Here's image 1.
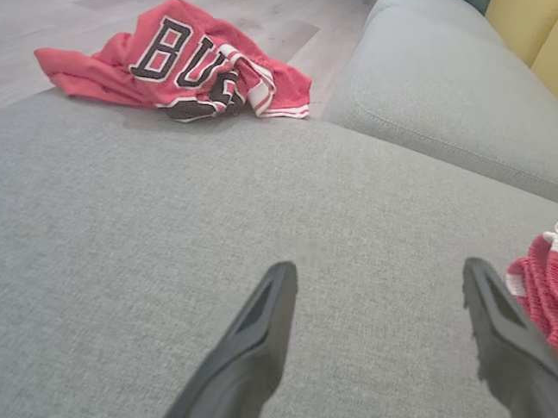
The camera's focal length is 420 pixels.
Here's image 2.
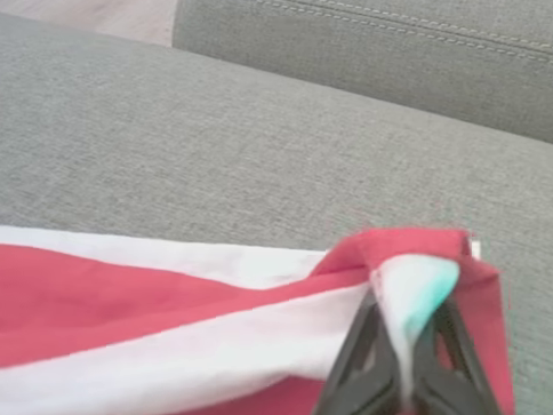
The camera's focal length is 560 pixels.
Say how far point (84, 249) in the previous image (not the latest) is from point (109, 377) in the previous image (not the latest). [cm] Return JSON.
{"result_cm": 7.9}
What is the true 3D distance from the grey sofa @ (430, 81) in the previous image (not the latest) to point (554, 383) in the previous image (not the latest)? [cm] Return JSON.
{"result_cm": 74.8}
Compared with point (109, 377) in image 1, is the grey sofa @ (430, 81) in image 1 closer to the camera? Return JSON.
{"result": false}
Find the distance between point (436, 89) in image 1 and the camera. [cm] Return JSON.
{"result_cm": 69.9}
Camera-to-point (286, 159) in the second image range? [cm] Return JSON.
{"result_cm": 20.9}
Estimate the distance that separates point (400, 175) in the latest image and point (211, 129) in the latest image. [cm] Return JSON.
{"result_cm": 7.7}
